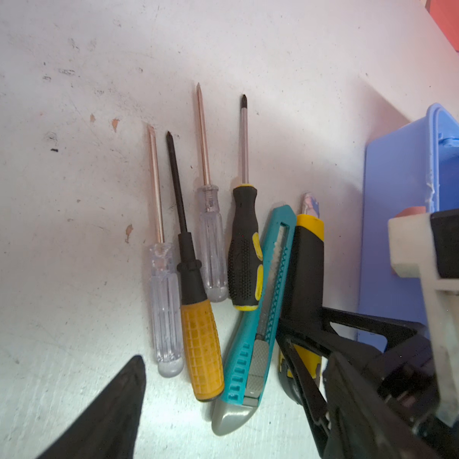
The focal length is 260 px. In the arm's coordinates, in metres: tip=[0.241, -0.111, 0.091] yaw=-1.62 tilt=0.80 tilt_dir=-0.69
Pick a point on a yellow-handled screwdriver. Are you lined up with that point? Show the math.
Yellow-handled screwdriver: at (204, 365)
Spot straight below the gripper: (168, 332)
Gap right in the picture ≈ 0.020 m
Gap up in the picture ≈ -0.019 m
Picture right, in the arm's axes = (cos(yaw), sin(yaw)) = (cos(-1.62), sin(-1.62)) = (-0.049, -0.999)
Picture up, in the arm's axes = (-sin(yaw), cos(yaw)) = (0.999, -0.049)
Move = gap right × picture right + gap up × picture up = 0.020 × (-0.049, -0.999) + (-0.019) × (0.999, -0.049) = (-0.020, -0.019) m
Goal = tip + move = (0.241, -0.111) + (-0.020, -0.019) = (0.221, -0.130) m
Length of the move = √((-0.020)² + (-0.019)²) = 0.028 m
Lined up (within 0.02 m)? 0.028 ≥ 0.02, so no
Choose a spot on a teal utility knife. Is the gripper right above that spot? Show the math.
Teal utility knife: at (249, 354)
Spot straight below the gripper: (168, 332)
Gap right in the picture ≈ 0.059 m
Gap up in the picture ≈ -0.021 m
Picture right, in the arm's axes = (cos(yaw), sin(yaw)) = (cos(-1.62), sin(-1.62)) = (-0.049, -0.999)
Picture up, in the arm's axes = (-sin(yaw), cos(yaw)) = (0.999, -0.049)
Move = gap right × picture right + gap up × picture up = 0.059 × (-0.049, -0.999) + (-0.021) × (0.999, -0.049) = (-0.024, -0.058) m
Goal = tip + move = (0.241, -0.111) + (-0.024, -0.058) = (0.217, -0.169) m
Length of the move = √((-0.024)² + (-0.058)²) = 0.063 m
Lined up (within 0.02 m)? 0.063 ≥ 0.02, so no
